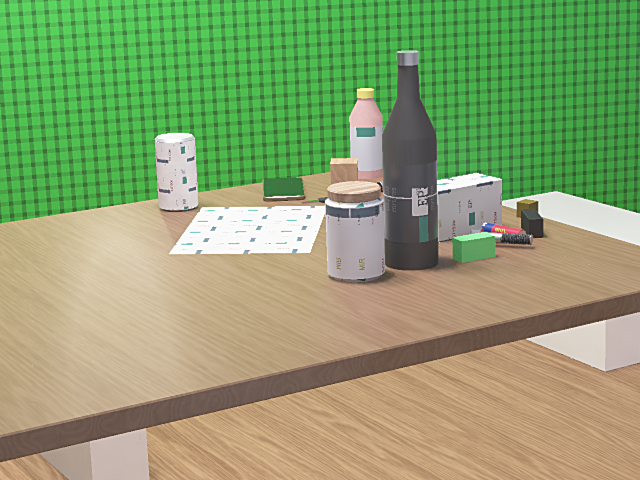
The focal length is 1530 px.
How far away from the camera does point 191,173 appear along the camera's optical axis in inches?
99.55

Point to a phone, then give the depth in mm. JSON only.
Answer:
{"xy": [283, 189], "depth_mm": 2637}

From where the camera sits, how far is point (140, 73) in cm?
465.7

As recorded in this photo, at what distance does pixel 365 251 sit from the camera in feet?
6.822

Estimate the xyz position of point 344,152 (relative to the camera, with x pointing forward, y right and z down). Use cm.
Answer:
(489.3, 7.8, -27.9)

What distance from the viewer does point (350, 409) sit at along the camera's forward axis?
4.078 meters

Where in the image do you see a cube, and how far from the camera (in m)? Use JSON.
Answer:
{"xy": [344, 170], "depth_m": 2.648}

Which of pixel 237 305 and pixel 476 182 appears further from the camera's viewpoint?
pixel 476 182

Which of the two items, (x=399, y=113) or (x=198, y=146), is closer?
(x=399, y=113)

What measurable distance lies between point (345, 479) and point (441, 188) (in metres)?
1.498

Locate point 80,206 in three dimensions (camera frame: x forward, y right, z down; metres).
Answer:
(4.702, -0.734, -0.103)

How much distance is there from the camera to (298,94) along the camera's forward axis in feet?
15.771

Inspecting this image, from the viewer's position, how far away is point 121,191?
4726 millimetres

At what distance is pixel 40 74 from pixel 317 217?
2315mm

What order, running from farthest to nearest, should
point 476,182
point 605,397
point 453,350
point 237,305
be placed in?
point 605,397 > point 476,182 > point 237,305 > point 453,350

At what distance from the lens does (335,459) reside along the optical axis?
375.0 centimetres

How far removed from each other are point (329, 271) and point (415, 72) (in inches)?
11.70

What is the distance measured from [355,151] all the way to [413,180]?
62.8cm

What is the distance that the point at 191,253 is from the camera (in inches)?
89.47
